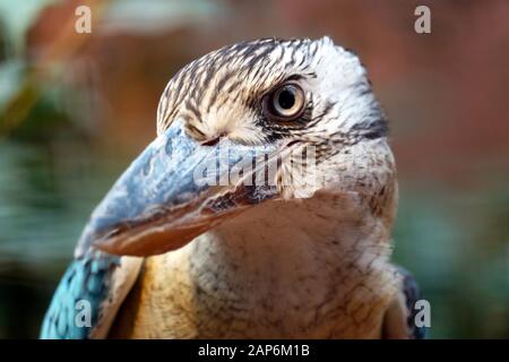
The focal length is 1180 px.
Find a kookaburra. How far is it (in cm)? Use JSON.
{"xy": [248, 221], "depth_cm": 45.0}
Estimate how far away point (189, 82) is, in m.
0.433
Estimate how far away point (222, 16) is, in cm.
62.5
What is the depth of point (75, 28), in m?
0.635
